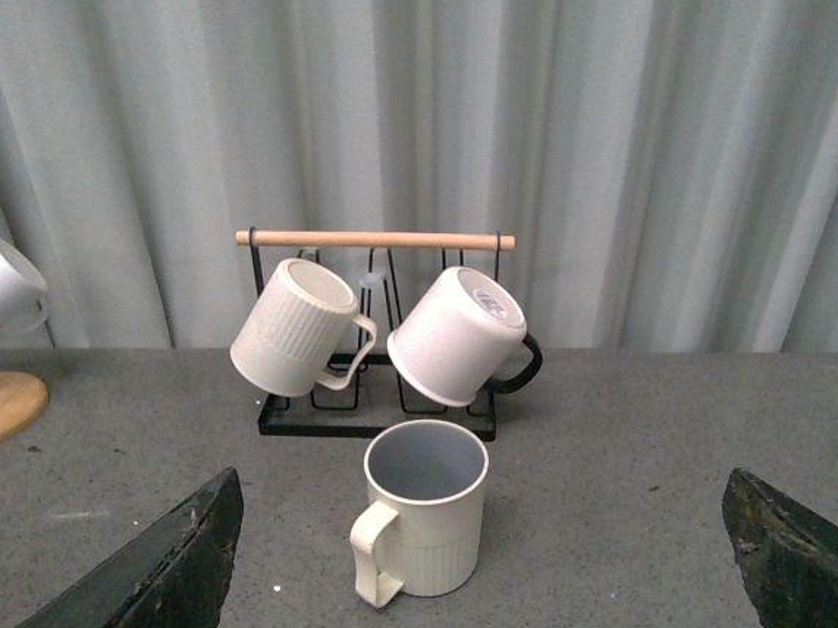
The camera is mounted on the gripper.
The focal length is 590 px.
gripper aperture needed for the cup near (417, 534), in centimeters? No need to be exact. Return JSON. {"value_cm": 8}
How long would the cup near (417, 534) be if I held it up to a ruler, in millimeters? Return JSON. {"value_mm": 120}
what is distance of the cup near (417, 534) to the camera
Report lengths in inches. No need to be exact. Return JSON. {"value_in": 15}
